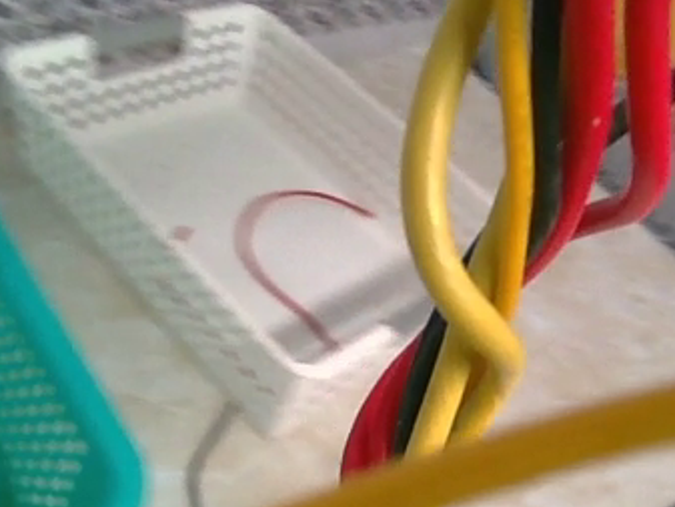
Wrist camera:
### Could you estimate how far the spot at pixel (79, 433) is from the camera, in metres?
0.324

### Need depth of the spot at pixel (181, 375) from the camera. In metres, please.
0.467

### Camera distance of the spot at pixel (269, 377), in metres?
0.411

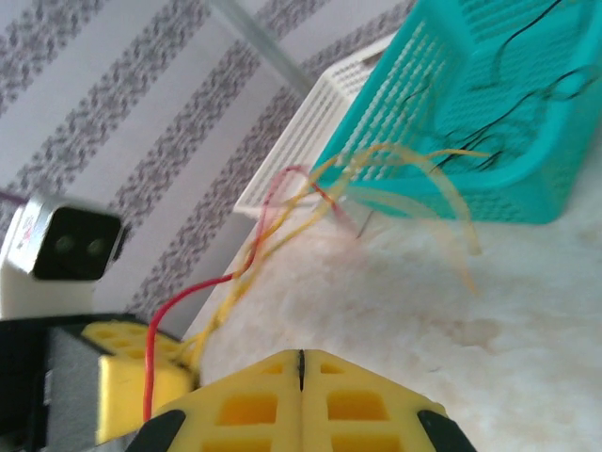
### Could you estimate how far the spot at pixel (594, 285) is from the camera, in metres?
0.251

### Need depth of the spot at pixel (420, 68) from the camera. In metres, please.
0.485

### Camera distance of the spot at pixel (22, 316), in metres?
0.189

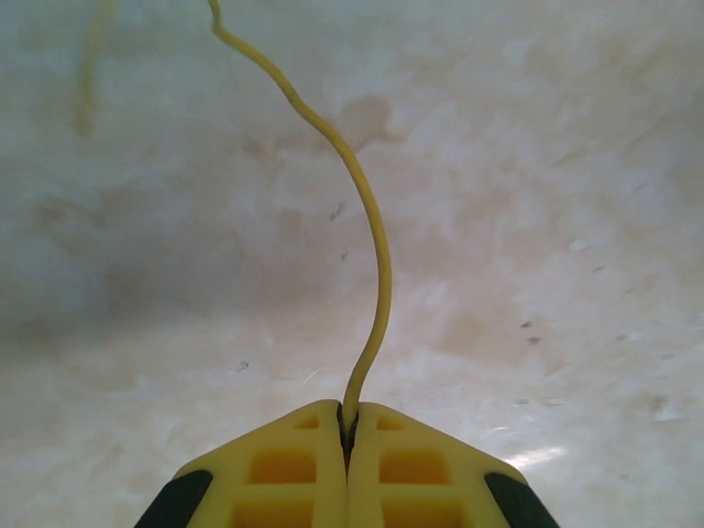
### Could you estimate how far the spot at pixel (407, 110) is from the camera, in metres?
0.217

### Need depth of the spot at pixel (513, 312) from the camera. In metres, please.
0.215

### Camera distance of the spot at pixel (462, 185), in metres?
0.217

